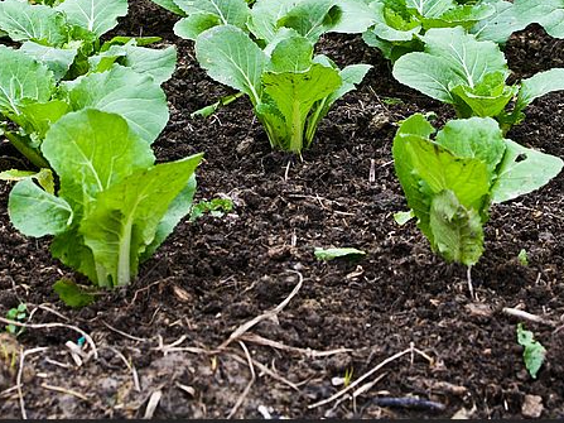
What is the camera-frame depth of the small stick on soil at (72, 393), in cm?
190.3
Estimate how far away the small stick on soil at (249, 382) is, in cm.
192.2
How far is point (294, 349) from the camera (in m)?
2.031
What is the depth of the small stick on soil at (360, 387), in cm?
196.4
